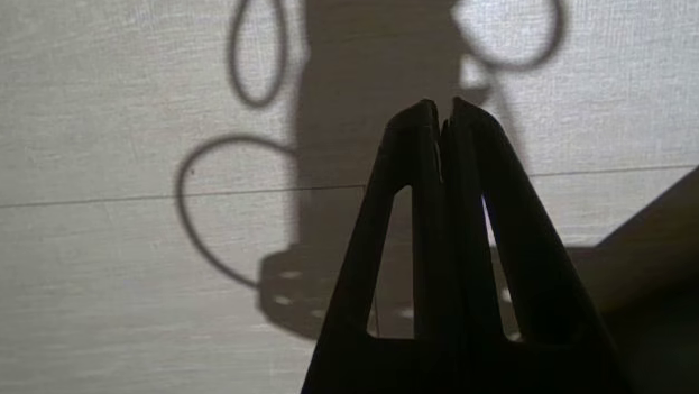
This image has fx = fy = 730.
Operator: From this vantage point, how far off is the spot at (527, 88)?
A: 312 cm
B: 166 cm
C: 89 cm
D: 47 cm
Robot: D
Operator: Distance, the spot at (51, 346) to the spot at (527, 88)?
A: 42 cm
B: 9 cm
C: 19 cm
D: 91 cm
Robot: A
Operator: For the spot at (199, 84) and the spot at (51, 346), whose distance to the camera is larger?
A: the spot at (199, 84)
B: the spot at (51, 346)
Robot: B
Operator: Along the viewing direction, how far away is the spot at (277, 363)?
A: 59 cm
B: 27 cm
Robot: A
